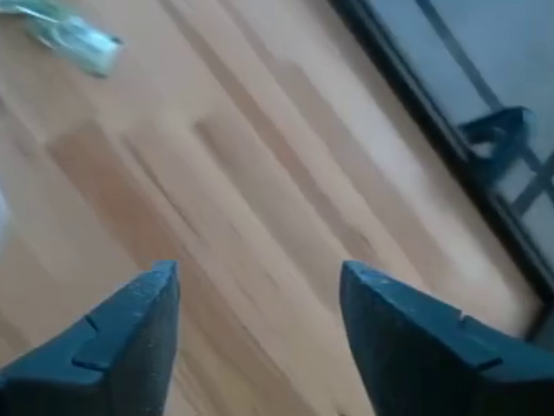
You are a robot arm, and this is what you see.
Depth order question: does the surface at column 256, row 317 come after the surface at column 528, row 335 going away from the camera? No
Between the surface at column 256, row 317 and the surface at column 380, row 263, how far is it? 120mm
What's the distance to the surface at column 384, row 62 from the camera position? 410mm
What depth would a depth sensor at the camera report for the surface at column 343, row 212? 371mm
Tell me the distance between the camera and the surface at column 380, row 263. 381mm
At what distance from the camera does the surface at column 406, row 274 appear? 392mm
